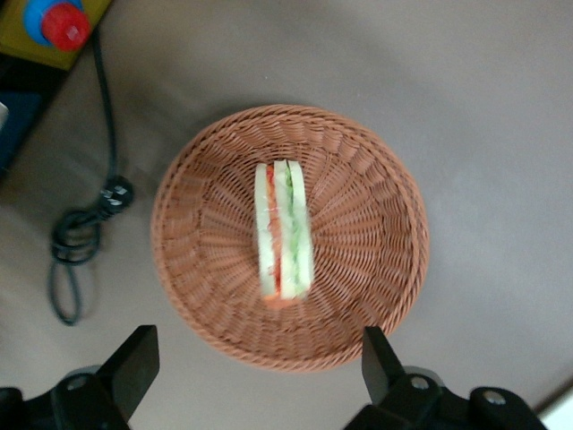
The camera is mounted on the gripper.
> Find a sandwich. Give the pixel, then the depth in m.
(282, 230), 0.320 m
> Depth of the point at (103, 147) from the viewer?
The depth is 0.418 m.
